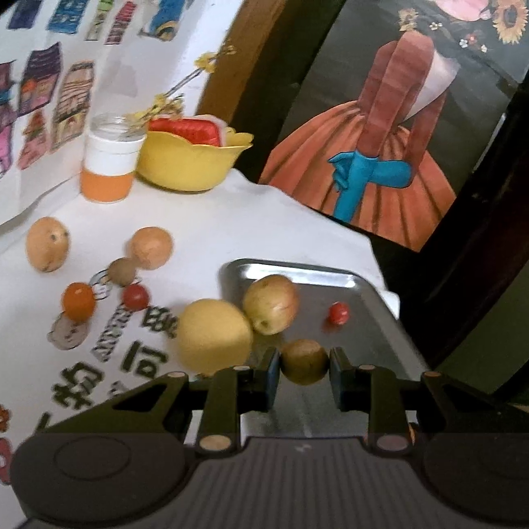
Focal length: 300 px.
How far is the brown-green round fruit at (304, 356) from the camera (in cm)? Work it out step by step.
Physical size ≈ 2.3 cm
Edge pixels: (304, 339), (304, 385)
Size in pixels = 385 − 339 = 46 px
Distance from the camera = focal length × physical size / size in pixels = 300 × 2.3 / 46 = 15.0 cm
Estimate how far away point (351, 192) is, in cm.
86.7
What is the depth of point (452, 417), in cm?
6.5
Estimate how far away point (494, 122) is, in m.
0.729
